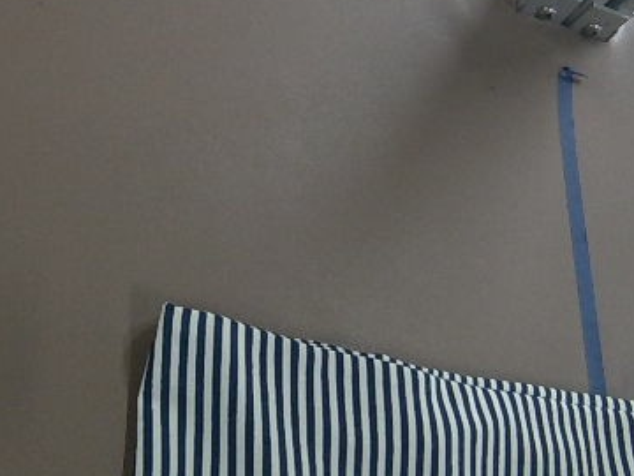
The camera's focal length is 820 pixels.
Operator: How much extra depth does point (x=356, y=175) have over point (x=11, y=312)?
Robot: Approximately 0.089 metres.
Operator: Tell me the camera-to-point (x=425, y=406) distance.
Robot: Approximately 0.340 metres.
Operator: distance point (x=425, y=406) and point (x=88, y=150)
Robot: Approximately 0.172 metres.
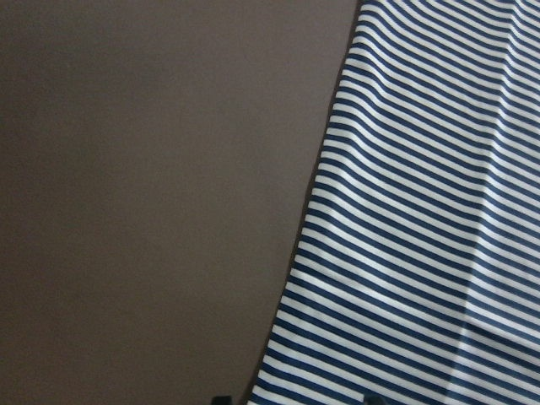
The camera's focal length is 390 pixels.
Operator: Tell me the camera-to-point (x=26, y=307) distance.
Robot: Approximately 0.157 metres.
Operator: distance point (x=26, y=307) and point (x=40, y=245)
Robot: Approximately 0.025 metres.
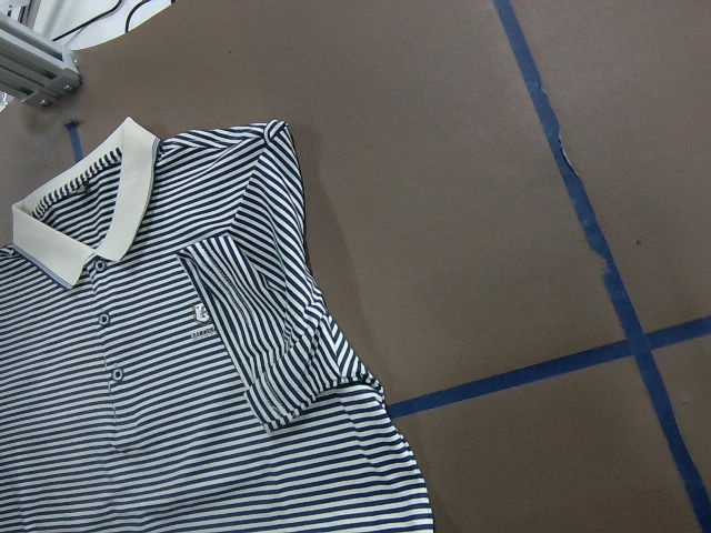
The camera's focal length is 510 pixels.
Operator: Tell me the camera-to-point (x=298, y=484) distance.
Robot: Approximately 0.370 metres.
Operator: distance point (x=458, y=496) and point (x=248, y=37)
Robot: Approximately 0.395 metres.
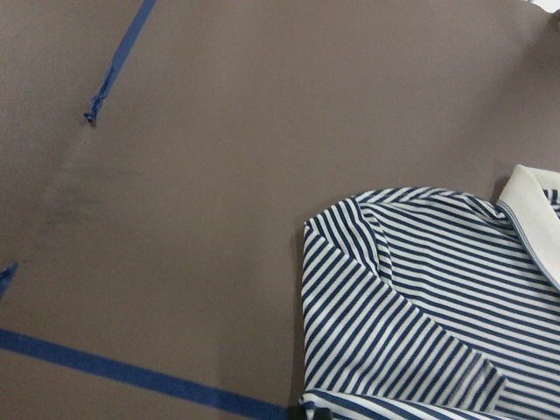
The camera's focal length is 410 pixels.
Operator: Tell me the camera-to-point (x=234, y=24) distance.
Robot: Approximately 0.346 metres.
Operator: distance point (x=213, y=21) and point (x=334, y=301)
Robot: Approximately 0.252 metres.
